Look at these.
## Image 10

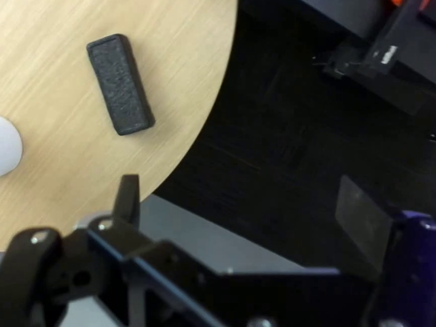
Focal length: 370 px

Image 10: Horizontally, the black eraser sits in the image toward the left.
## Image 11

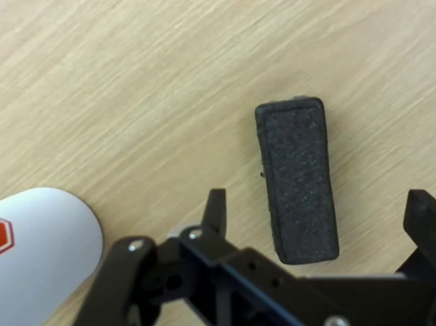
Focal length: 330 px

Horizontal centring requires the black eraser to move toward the left.
